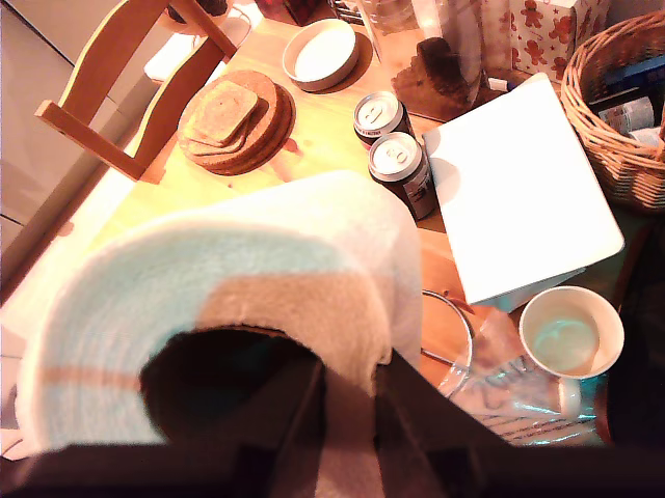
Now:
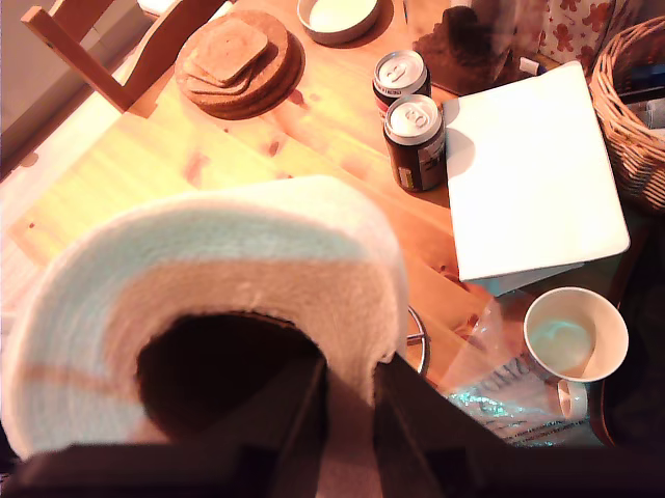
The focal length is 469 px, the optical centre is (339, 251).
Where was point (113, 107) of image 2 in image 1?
[127, 178]
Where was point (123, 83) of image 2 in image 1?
[133, 155]
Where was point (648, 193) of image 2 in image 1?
[636, 195]
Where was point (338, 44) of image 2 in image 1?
[324, 89]
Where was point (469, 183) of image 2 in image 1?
[460, 206]
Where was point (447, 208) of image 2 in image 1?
[443, 232]
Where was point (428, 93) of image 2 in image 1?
[406, 129]
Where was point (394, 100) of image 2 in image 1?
[375, 140]
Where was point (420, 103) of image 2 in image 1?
[399, 140]
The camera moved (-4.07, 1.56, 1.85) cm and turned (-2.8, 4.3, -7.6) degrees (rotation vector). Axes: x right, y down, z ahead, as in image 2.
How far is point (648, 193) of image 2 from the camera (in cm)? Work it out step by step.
Same point in image 1: (636, 195)
Lens distortion: small
Without the rotation = (636, 195) rotated by (2.8, -4.3, 7.6) degrees = (596, 211)
Disparity in x = 596 - 648 = -52 px
Pixels from centre = 596 - 339 = 257 px
Depth = (focal length * move right - pixels from centre * move ahead) / disparity = (469 * (-4.07) - 257 * 1.85) / (-52) = (-1908.83 - 475.45) / (-52) = -2384.28 / (-52) = 45.9 cm
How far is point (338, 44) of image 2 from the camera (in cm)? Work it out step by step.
Same point in image 1: (324, 89)
Lens distortion: small
Without the rotation = (324, 89) rotated by (2.8, -4.3, 7.6) degrees = (312, 59)
Disparity in x = 312 - 338 = -26 px
Pixels from centre = 312 - 339 = -27 px
Depth = (focal length * move right - pixels from centre * move ahead) / disparity = (469 * (-4.07) - (-27) * 1.85) / (-26) = (-1908.83 - (-49.95)) / (-26) = -1858.88 / (-26) = 71.5 cm
